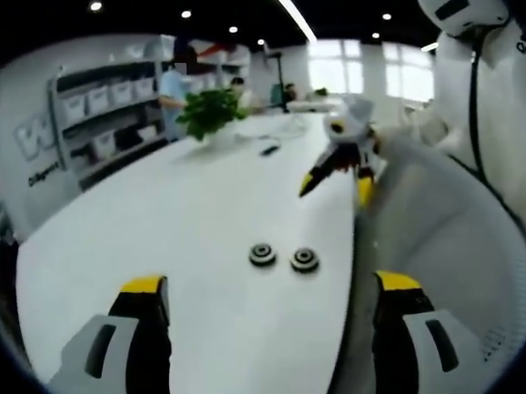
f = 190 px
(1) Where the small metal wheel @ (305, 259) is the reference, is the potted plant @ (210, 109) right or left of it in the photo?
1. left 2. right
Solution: 1. left
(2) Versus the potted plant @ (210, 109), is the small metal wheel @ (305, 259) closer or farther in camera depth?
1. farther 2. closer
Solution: 2. closer
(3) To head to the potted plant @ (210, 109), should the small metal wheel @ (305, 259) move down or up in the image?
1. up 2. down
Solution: 1. up
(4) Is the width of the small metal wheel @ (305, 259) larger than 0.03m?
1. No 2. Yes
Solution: 2. Yes
